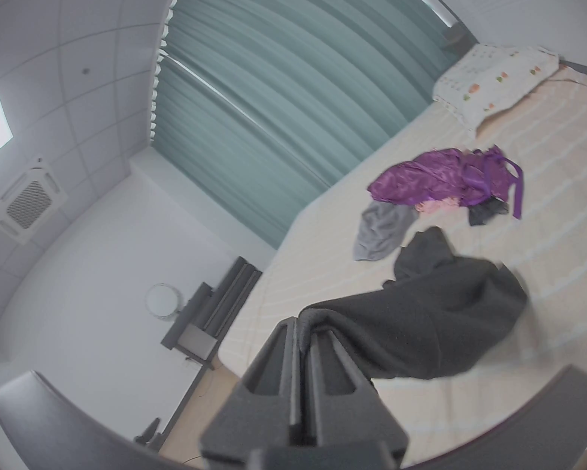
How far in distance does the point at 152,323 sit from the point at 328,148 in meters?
3.107

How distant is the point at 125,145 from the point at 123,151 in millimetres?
104

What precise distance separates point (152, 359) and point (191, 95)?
3.378 metres

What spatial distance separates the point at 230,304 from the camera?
8.515 feet

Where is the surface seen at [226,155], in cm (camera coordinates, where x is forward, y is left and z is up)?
(217.0, 82.2, 95.0)

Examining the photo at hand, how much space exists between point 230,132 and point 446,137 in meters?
2.011

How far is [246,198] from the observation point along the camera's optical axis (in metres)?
2.589

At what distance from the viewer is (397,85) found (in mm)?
1051

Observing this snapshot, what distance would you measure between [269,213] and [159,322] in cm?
220.8

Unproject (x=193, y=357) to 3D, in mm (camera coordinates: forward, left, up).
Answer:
(2270, 1368, -1704)

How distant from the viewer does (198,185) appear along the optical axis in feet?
9.341

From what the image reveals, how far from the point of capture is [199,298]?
7.914ft

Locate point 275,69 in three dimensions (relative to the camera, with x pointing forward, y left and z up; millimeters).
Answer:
(1271, 156, 1352)

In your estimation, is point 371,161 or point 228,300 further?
point 228,300

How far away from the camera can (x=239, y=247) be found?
2.938m

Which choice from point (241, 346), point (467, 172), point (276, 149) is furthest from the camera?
point (276, 149)

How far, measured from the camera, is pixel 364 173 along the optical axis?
3.748 ft

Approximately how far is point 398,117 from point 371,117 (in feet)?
0.684

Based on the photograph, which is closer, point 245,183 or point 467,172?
point 467,172

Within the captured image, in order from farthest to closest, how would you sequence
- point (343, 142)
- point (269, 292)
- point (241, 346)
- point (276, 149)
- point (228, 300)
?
point (228, 300) → point (276, 149) → point (343, 142) → point (269, 292) → point (241, 346)

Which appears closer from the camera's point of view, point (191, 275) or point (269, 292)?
point (269, 292)

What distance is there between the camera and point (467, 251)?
1.016 ft

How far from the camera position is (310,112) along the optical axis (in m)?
1.452
